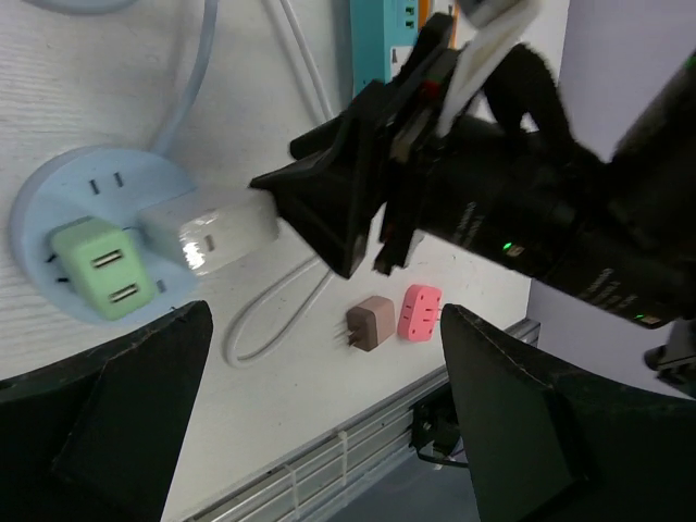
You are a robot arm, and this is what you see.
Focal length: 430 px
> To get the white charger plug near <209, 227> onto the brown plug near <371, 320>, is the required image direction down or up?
Down
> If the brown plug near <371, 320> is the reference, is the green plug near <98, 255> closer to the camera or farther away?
Closer
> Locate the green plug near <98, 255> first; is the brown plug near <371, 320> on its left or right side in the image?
Right
